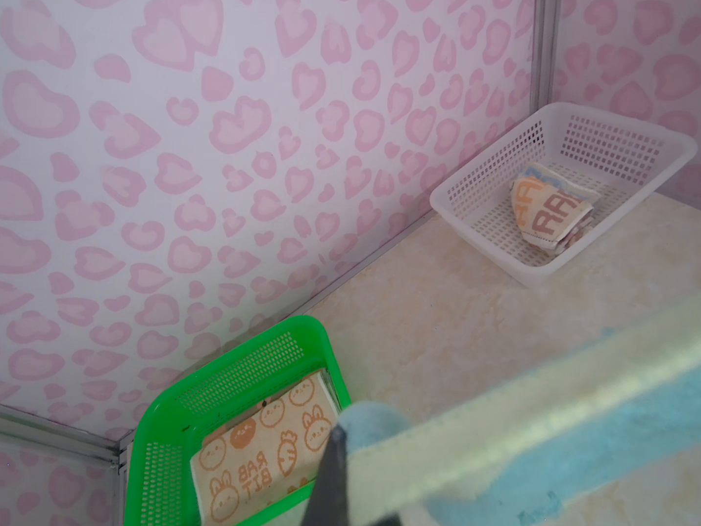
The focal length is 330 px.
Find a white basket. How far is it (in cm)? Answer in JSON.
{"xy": [476, 189], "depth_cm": 68.3}
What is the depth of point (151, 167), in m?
0.485
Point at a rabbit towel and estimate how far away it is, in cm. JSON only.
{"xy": [261, 461], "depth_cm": 52.7}
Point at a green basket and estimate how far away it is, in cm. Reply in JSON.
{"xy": [155, 449], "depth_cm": 57.3}
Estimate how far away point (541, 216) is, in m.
0.576
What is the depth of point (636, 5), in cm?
52.7
